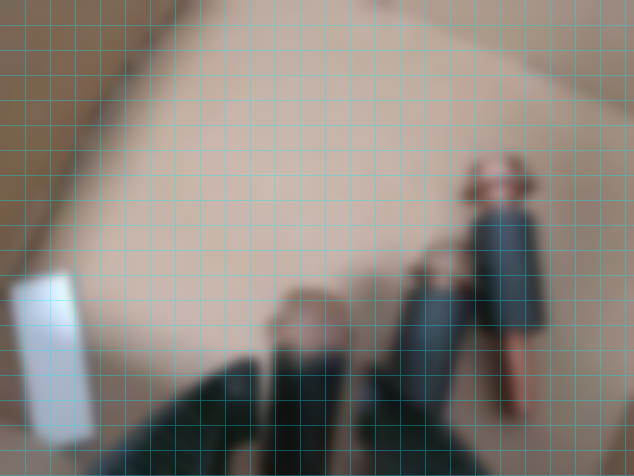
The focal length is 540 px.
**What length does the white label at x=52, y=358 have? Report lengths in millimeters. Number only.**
50

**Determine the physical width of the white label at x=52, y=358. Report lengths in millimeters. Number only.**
18

